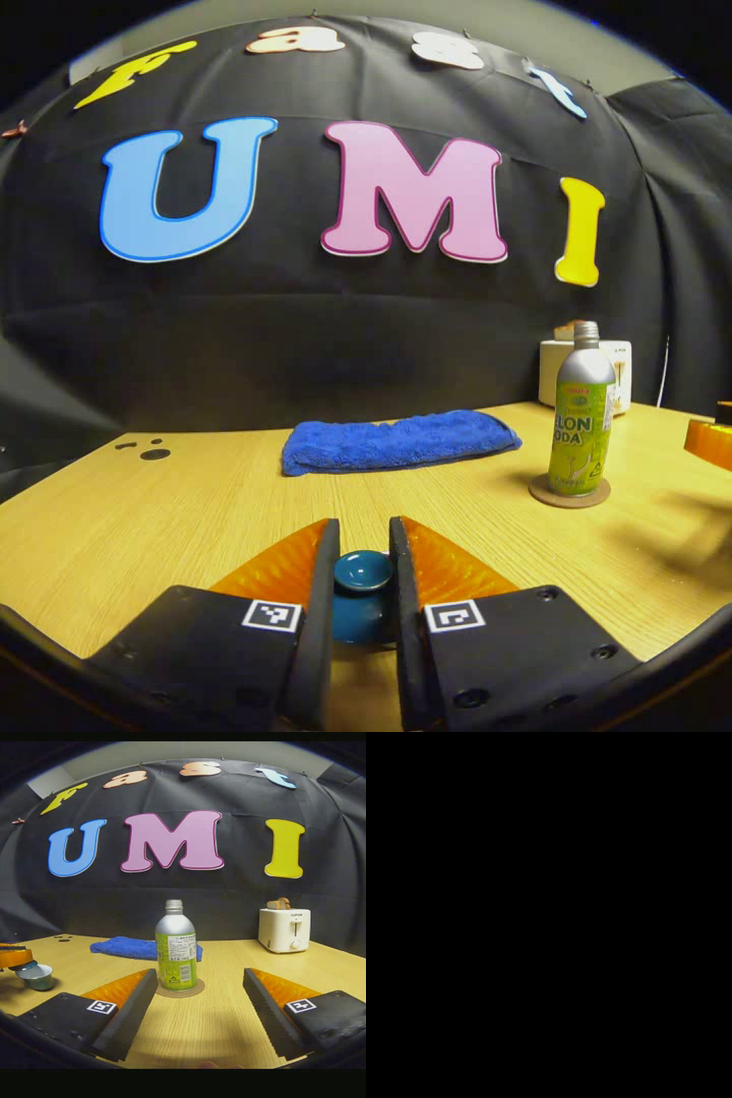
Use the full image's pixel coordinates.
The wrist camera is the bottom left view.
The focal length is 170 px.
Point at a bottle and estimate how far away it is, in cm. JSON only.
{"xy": [176, 945], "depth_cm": 25.0}
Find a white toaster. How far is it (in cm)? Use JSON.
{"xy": [284, 929], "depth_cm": 45.0}
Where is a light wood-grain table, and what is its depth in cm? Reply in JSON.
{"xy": [209, 1028], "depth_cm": 16.7}
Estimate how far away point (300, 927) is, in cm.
43.9
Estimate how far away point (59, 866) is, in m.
0.496
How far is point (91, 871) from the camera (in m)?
0.545
